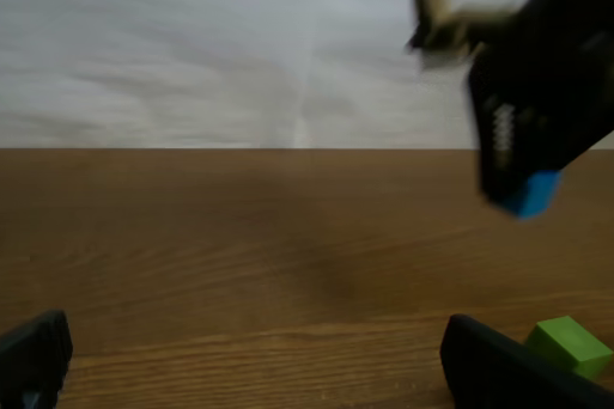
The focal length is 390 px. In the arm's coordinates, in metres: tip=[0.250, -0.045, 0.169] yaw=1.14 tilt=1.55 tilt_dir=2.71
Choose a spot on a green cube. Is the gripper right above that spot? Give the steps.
Green cube: pixel (569, 345)
Where the gripper would land: below the picture
Error right in the picture ≈ 0.187 m
Error up in the picture ≈ 0.098 m
Picture right, in the arm's axes = (cos(yaw), sin(yaw)) = (cos(1.14), sin(1.14)) = (0.418, 0.909)
Picture up, in the arm's axes = (-sin(yaw), cos(yaw)) = (-0.909, 0.418)
Move = error right × picture right + error up × picture up = 0.187 × (0.418, 0.909) + 0.098 × (-0.909, 0.418) = (-0.011, 0.211) m
Target = tip + move = (0.250, -0.045) + (-0.011, 0.211) = (0.239, 0.166) m
Length of the move = √((-0.011)² + 0.211²) = 0.211 m
Lined up (within 0.02 m)? 0.211 ≥ 0.02, so no
